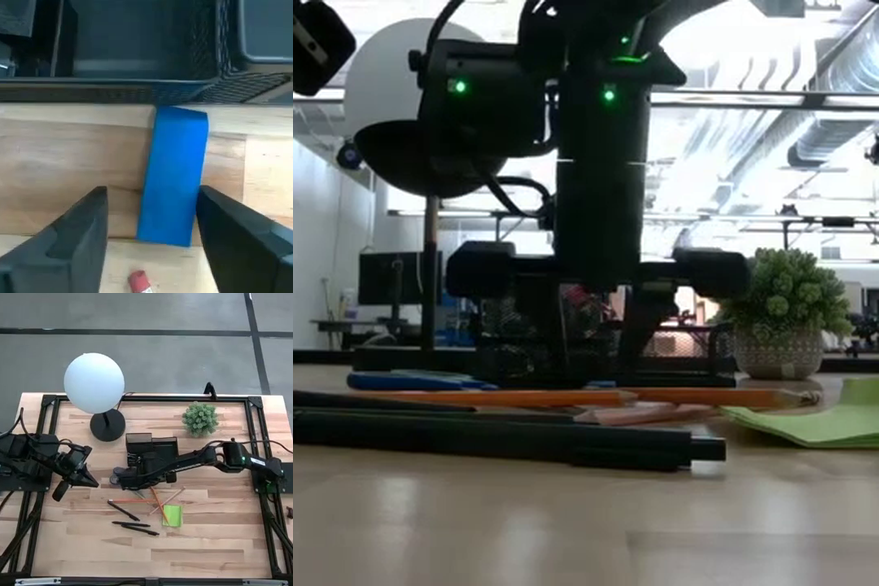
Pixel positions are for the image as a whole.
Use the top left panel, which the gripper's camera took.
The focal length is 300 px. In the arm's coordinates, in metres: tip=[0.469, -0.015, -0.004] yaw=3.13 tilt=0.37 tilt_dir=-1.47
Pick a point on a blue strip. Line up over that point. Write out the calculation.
Blue strip: at (173, 175)
Where the gripper would land: (155, 196)
Offset right in the image ≈ 0.007 m
Offset up in the image ≈ 0.008 m
Image right, in the arm's axes = (cos(yaw), sin(yaw)) = (cos(3.13), sin(3.13)) = (-1.000, 0.012)
Image up, in the arm's axes = (-sin(yaw), cos(yaw)) = (-0.012, -1.000)
Move = offset right × image right + offset up × image up = 0.007 × (-1.000, 0.012) + 0.008 × (-0.012, -1.000) = (-0.007, -0.008) m
New position = tip + move = (0.469, -0.015) + (-0.007, -0.008) = (0.462, -0.023) m
Distance to move = √((-0.007)² + (-0.008)²) = 0.011 m
Lined up before moving (within 0.02 m)? 0.011 < 0.02, so yes
